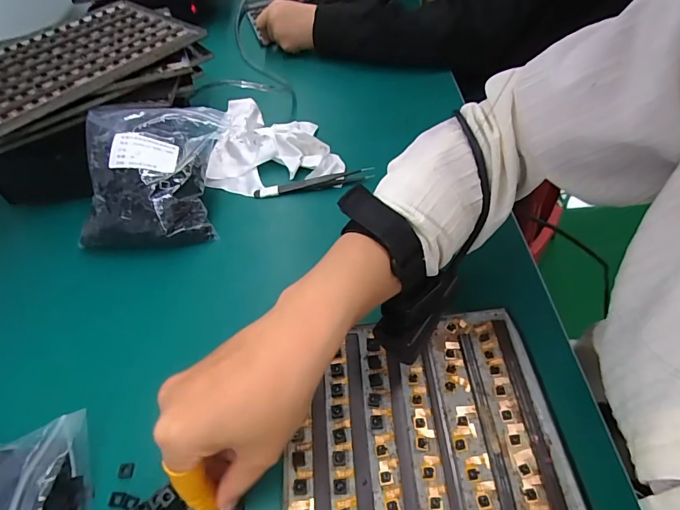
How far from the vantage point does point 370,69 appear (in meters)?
0.606

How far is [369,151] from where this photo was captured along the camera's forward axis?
30.12 inches

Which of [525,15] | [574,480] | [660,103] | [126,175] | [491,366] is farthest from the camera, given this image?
[525,15]

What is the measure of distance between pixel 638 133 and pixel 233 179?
0.377 metres

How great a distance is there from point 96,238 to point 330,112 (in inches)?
16.00

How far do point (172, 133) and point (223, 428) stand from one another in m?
0.329

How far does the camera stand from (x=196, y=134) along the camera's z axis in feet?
1.468

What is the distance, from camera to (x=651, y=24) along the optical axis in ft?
0.691

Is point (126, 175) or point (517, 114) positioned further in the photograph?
point (126, 175)

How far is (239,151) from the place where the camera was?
0.491 m

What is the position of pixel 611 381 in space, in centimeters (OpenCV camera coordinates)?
(16.1, 7.5, 24.5)

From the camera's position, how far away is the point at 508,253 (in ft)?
1.104

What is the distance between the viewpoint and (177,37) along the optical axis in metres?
0.499

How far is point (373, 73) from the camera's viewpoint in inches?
24.07

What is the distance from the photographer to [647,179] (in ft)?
0.900

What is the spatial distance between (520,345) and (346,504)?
168 mm

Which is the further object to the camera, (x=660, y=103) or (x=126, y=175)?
(x=126, y=175)

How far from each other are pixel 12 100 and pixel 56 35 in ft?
0.451

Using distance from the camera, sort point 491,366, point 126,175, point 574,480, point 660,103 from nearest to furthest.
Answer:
point 660,103 → point 574,480 → point 491,366 → point 126,175

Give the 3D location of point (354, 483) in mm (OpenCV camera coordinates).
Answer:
(9, 147, 268)

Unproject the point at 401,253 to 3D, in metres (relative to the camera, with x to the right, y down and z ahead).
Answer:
(0.037, -0.001, 0.250)

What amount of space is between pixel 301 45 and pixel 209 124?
25.8 centimetres
